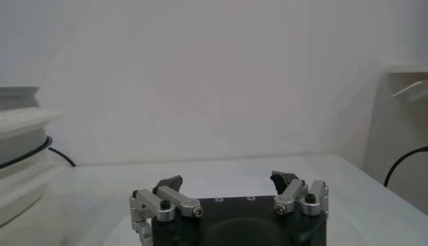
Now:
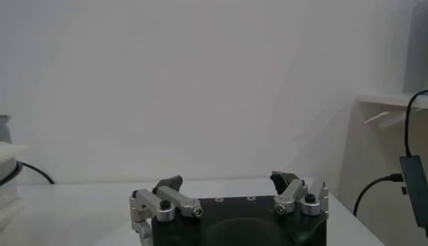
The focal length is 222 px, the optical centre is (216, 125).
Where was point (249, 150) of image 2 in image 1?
[270, 128]
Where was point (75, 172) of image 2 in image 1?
[95, 155]
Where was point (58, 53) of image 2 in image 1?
[74, 33]
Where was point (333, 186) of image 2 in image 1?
[358, 161]
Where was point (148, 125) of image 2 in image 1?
[166, 104]
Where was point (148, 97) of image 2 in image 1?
[166, 76]
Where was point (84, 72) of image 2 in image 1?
[100, 51]
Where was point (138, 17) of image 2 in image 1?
out of view
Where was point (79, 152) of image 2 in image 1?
[98, 134]
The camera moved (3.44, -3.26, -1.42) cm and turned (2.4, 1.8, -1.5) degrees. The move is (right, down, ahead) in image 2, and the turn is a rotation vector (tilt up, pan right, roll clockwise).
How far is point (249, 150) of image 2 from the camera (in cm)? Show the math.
In image 1: (270, 128)
Lens distortion: small
Without the rotation = (270, 128) rotated by (-2.4, -1.8, 1.5) degrees = (263, 139)
Parallax in x = 263 - 249 = 14 px
Pixels from centre = 263 - 216 = 47 px
Depth = (focal length × move right - pixels from centre × move ahead) / parallax = (222 × 3.44 - 47 × (-1.42)) / 14 = (763.68 - (-66.74)) / 14 = 830.42 / 14 = 59.3 cm
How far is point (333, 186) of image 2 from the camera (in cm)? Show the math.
In image 1: (358, 161)
Lens distortion: small
Without the rotation = (358, 161) rotated by (-2.4, -1.8, 1.5) degrees = (348, 173)
Parallax in x = 348 - 333 = 15 px
Pixels from centre = 348 - 216 = 132 px
Depth = (focal length × move right - pixels from centre × move ahead) / parallax = (222 × 3.44 - 132 × (-1.42)) / 15 = (763.68 - (-187.44)) / 15 = 951.12 / 15 = 63.4 cm
